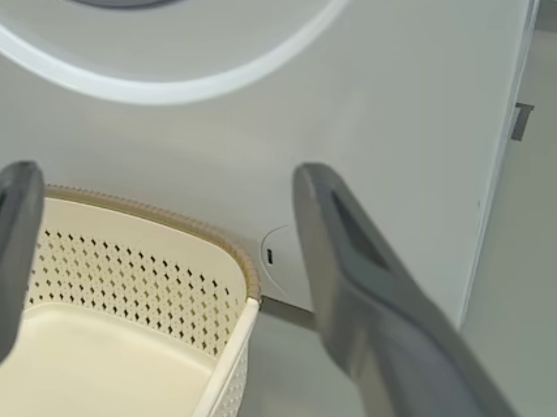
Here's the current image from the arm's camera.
* **estimated depth of the spot at pixel (438, 167) (centimeters):** 44.4
* **the spot at pixel (534, 76) vs the spot at pixel (153, 321) nearer camera:** spot at pixel (153, 321)
* **depth separation the spot at pixel (339, 51) to the spot at pixel (171, 338) (centimeters):** 17.4
* **direct distance the spot at pixel (346, 63)–the spot at pixel (153, 321) (centimeters):** 30.2
* **the spot at pixel (346, 63) depth (centimeters):** 41.4
